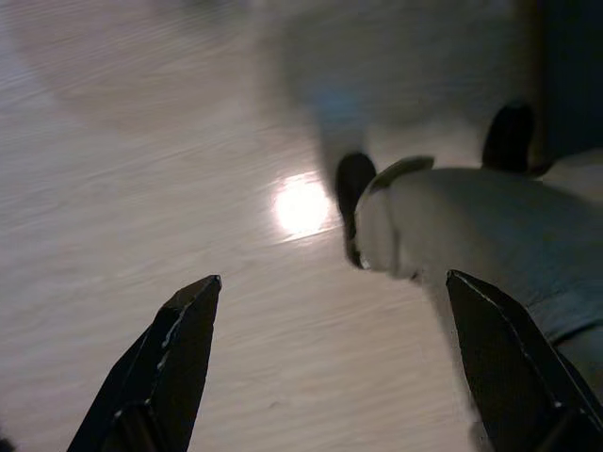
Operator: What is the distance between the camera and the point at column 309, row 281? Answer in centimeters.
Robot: 65.5 cm
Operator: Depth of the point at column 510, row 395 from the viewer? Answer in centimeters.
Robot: 7.8 cm
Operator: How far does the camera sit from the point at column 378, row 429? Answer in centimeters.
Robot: 77.3 cm
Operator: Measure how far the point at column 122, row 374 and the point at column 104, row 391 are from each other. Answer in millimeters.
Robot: 4 mm
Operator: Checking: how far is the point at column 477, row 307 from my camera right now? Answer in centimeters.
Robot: 9.5 cm
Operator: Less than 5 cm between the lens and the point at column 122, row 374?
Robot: No
